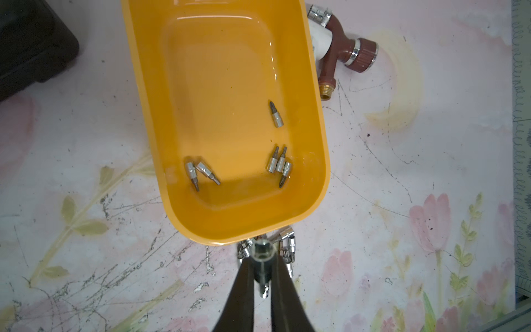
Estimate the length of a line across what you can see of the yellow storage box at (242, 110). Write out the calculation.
Real size: about 16.1 cm
Opposite edges: (146, 127), (319, 97)
Size in pixels = sqrt((319 - 146)^2 + (127 - 97)^2) = 176 px
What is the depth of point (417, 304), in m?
0.326
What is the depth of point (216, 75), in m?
0.225
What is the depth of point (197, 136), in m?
0.220
